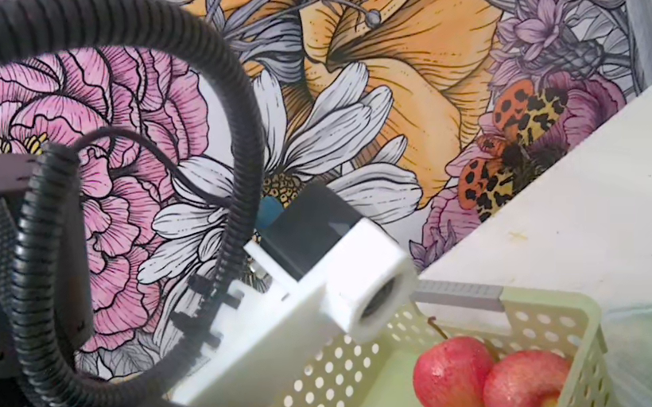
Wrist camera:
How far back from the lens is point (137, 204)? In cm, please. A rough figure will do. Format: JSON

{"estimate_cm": 48}

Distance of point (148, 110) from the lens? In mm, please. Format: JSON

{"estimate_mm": 466}

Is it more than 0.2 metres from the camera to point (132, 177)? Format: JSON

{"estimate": true}

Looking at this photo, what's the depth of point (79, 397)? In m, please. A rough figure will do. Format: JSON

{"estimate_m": 0.15}

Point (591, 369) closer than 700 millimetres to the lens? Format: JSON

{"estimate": true}

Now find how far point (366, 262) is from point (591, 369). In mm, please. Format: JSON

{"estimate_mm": 212}

